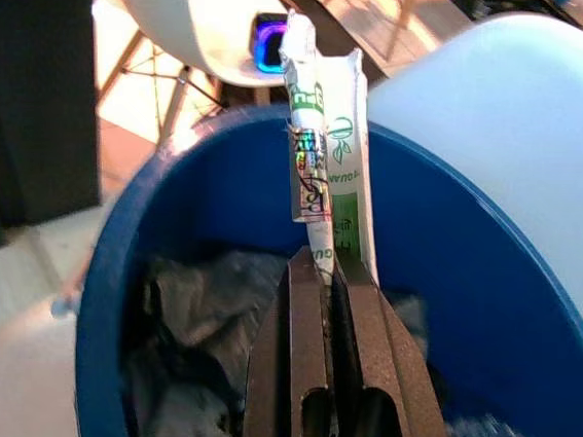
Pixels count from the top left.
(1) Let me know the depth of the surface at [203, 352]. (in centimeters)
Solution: Its depth is about 20.1 cm.
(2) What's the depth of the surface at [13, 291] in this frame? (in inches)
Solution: 31.9 in or so.
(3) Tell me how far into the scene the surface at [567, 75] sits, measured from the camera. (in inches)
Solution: Estimated at 11.1 in.
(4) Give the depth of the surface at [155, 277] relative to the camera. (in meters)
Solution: Around 0.198 m.
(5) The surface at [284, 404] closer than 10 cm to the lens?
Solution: yep
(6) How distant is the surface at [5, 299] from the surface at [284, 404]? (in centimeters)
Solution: Somewhere around 92.5 cm.
